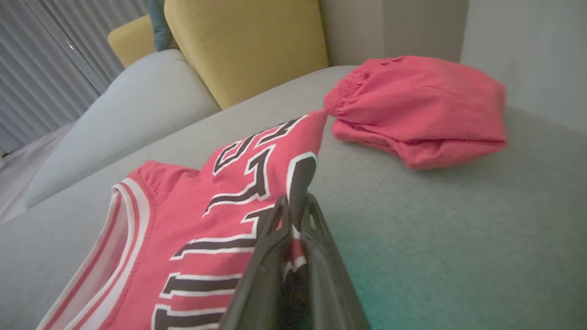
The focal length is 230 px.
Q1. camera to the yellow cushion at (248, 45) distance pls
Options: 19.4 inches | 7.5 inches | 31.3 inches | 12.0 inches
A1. 19.4 inches

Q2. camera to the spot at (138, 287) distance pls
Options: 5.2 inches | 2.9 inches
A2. 5.2 inches

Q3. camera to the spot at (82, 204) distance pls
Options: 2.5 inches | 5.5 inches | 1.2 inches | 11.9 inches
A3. 11.9 inches

